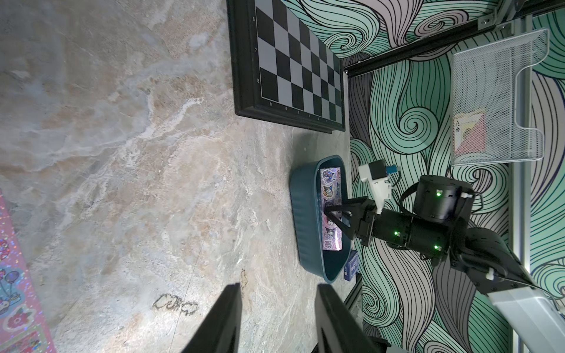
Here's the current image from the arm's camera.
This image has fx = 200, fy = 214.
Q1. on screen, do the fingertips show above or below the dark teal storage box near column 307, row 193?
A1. below

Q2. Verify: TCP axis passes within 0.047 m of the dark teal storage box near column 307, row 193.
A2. no

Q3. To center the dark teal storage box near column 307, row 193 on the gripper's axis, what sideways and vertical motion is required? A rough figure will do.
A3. right 0.05 m / down 0.10 m

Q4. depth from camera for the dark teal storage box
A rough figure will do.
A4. 0.38 m

